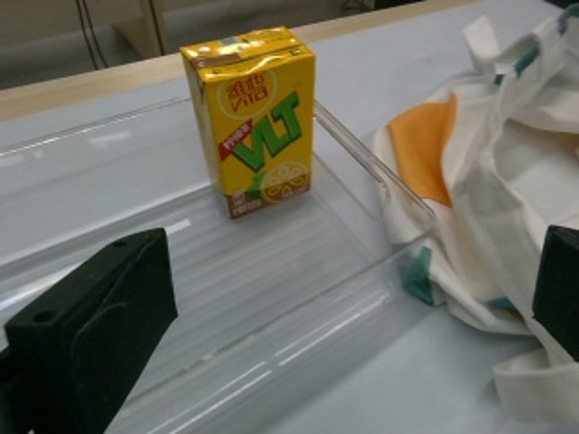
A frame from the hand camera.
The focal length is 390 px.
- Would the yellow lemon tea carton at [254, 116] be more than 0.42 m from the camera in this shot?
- No.
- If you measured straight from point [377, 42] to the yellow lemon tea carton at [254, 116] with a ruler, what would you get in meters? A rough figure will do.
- Just about 0.30 m.
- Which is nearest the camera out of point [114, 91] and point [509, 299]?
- Should be point [509, 299].
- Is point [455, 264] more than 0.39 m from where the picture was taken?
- No.
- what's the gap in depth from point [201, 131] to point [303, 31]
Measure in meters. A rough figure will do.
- It's 0.23 m deeper.
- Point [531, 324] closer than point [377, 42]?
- Yes.
